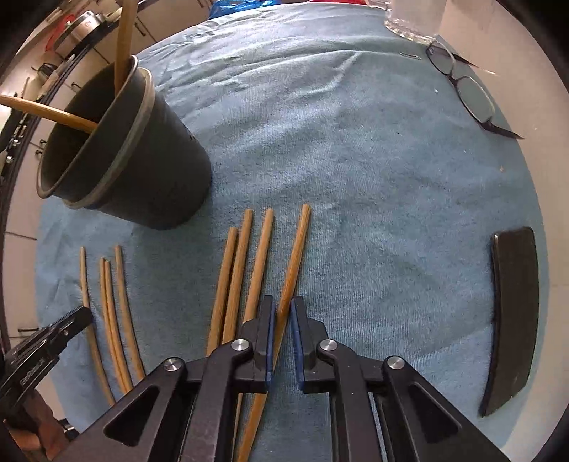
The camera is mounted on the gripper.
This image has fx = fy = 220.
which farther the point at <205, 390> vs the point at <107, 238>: The point at <107, 238>
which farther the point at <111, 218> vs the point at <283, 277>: The point at <111, 218>
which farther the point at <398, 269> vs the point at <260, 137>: The point at <260, 137>
